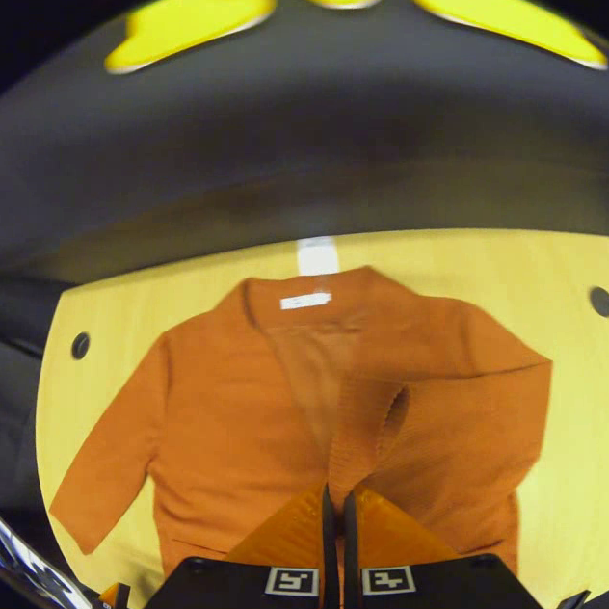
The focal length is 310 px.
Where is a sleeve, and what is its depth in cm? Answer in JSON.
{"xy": [103, 479], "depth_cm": 30.6}
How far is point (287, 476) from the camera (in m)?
0.299
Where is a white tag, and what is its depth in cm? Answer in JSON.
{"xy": [304, 301], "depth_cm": 38.6}
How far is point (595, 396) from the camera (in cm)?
31.3
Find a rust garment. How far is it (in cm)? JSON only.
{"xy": [373, 358], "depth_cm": 34.8}
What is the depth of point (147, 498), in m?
0.309
